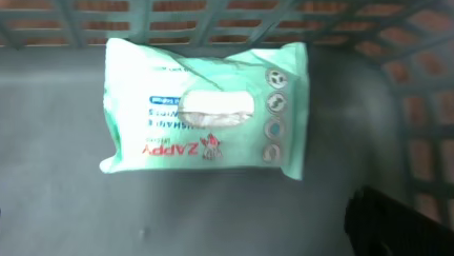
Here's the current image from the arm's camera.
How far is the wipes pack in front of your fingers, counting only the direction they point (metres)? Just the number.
0.105
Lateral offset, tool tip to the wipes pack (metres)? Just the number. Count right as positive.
0.015
